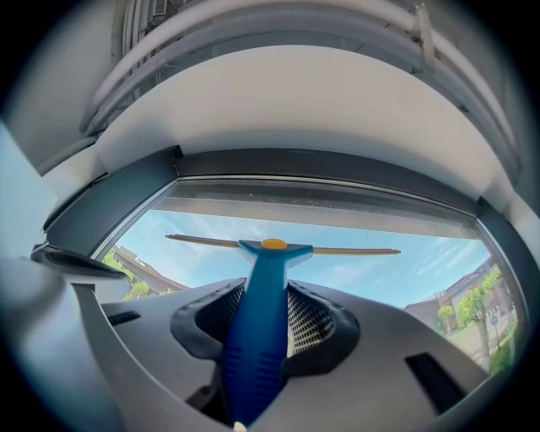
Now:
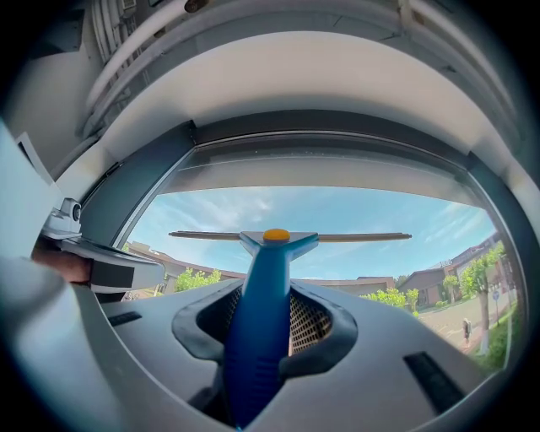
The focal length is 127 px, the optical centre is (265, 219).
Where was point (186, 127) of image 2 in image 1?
[170, 154]
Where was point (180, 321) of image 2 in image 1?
on the gripper
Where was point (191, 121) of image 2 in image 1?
[178, 146]
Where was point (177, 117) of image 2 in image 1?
[164, 140]
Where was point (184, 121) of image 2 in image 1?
[170, 145]
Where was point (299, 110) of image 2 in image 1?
[310, 151]
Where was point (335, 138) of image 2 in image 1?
[351, 192]
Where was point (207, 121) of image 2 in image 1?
[196, 149]
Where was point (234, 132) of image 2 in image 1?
[223, 170]
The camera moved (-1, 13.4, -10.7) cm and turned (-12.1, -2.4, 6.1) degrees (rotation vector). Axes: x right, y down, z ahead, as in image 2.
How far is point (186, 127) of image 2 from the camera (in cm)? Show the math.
Match in image 1: (170, 154)
Lens distortion: too large to triangulate
Depth by eye: about 43.1 cm
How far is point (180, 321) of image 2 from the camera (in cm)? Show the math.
Match in image 1: it moves with the camera, so can't triangulate
Depth by eye: about 4.3 cm
